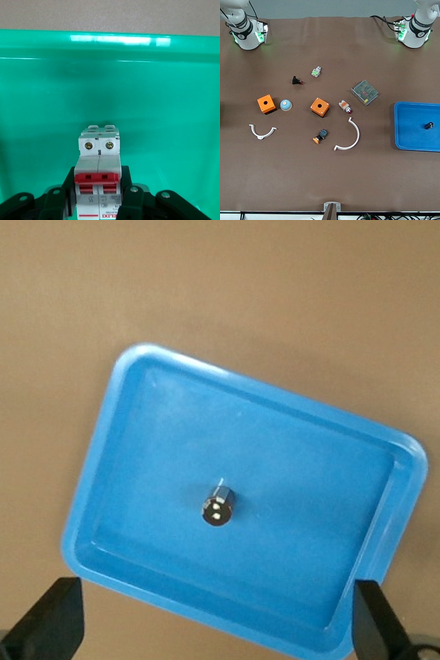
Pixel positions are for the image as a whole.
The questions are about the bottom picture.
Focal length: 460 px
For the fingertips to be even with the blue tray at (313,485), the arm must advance 33 centimetres.
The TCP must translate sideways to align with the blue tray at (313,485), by 8 centimetres to the right.
